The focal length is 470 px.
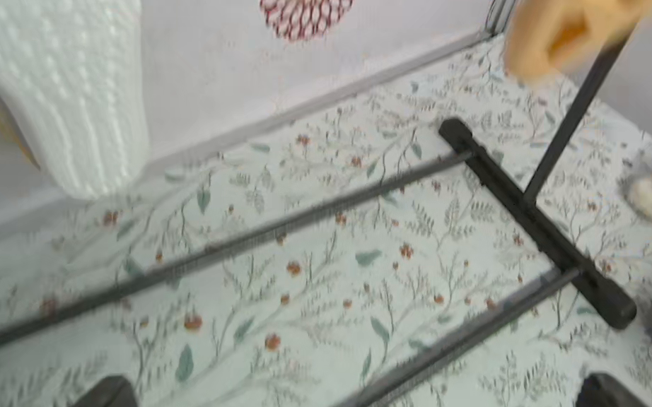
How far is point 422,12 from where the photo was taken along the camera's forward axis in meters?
0.745

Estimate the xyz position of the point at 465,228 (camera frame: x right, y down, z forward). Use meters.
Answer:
(0.165, 0.026, 0.553)

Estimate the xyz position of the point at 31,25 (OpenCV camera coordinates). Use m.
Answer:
(-0.126, -0.074, 0.210)

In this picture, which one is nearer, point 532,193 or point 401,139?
point 532,193

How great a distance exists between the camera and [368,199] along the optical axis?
55.8 centimetres

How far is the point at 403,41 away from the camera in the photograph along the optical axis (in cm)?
76.2

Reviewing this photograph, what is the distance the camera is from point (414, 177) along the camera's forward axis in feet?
1.892

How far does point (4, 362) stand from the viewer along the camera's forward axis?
43.0 centimetres

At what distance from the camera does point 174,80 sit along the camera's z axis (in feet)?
1.778

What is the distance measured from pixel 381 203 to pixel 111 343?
294 millimetres

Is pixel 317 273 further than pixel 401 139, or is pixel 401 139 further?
pixel 401 139

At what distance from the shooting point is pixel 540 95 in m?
0.721

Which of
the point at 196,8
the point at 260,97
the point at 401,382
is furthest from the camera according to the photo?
the point at 260,97

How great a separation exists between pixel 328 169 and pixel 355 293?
15.7 cm

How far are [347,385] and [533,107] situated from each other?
49.0 cm

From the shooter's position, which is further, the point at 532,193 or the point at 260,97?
the point at 260,97

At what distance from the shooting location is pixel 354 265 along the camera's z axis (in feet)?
1.679

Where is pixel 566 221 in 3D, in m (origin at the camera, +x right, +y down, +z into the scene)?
(0.300, 0.020, 0.573)

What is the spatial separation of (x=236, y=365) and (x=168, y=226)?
15.9 centimetres

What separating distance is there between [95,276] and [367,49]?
1.526 feet

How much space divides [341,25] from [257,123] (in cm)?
17.8

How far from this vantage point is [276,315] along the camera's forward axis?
472 millimetres

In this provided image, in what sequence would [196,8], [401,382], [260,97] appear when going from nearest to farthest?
1. [401,382]
2. [196,8]
3. [260,97]
